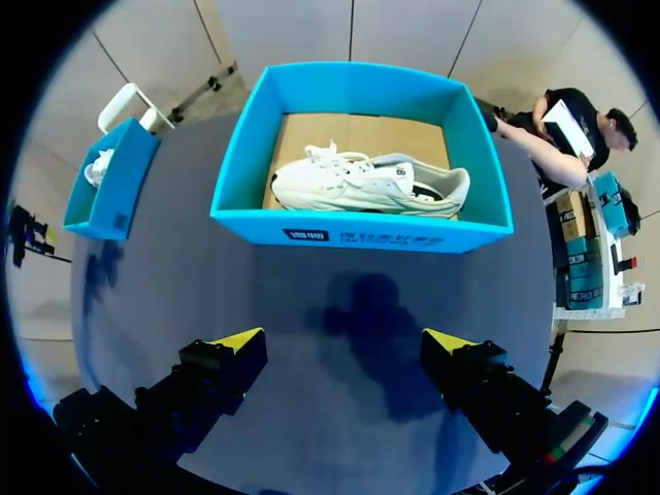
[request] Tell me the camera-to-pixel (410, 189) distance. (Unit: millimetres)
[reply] around 252 mm
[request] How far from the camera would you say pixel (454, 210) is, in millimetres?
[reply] around 273 mm
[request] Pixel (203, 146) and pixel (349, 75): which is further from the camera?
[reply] pixel (203, 146)
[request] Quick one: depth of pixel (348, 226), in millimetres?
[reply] around 237 mm
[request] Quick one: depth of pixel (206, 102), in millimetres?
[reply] around 1390 mm
